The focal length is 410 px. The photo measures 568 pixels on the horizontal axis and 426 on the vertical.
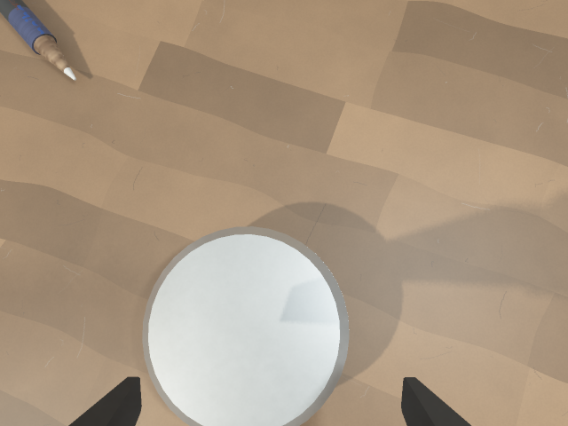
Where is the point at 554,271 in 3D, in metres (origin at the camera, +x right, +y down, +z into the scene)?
(0.128, 0.028, 0.196)

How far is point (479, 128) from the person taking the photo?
0.212m

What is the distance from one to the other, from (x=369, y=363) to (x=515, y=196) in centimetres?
10.8

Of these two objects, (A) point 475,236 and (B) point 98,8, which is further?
(B) point 98,8

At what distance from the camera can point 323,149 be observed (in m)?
0.215

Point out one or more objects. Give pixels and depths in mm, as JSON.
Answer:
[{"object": "can", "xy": [245, 330], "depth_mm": 165}]

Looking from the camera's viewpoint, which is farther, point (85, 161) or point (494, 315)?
point (85, 161)

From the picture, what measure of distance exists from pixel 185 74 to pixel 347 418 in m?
0.193

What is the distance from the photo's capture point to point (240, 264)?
17.1 centimetres

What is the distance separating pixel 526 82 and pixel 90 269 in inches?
9.59

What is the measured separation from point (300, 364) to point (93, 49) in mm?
203

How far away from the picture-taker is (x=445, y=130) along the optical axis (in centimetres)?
21.3

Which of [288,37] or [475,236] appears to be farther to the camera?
[288,37]

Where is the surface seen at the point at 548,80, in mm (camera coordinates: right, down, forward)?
(138, -69, 215)

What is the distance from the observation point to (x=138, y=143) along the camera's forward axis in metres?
0.222

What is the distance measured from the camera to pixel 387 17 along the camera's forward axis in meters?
0.228

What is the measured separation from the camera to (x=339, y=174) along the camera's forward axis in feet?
0.695

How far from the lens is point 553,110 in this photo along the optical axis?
0.212m
